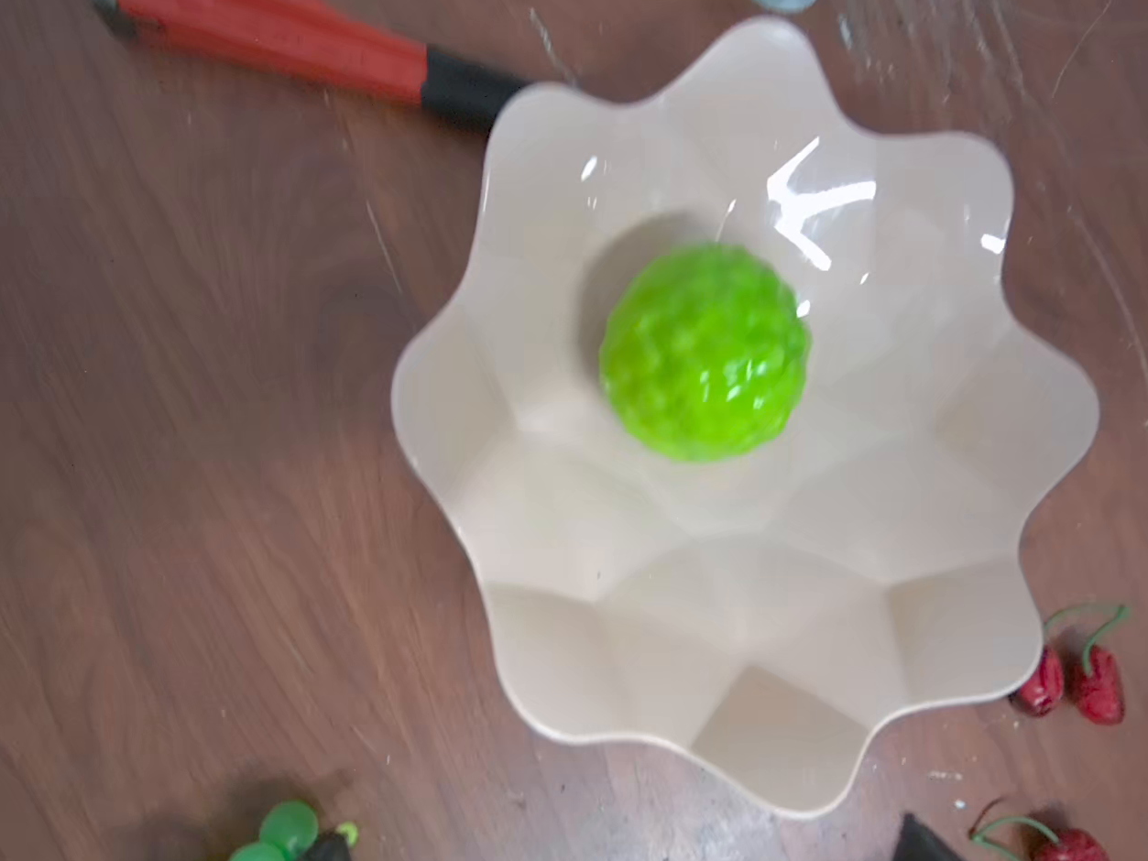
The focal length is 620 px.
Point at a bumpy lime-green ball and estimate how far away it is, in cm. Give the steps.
Location: (705, 347)
Opposite edges: (622, 298), (792, 411)
Size in pixels = √((792 − 622)² + (411 − 298)²) = 204 px
Actual size ≈ 7.1 cm
Distance = focal length × actual size ÷ size in pixels = 620 × 7.1 ÷ 204 = 21.6 cm
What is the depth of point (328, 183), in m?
0.251
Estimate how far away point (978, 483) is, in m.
0.250
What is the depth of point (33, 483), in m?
0.223
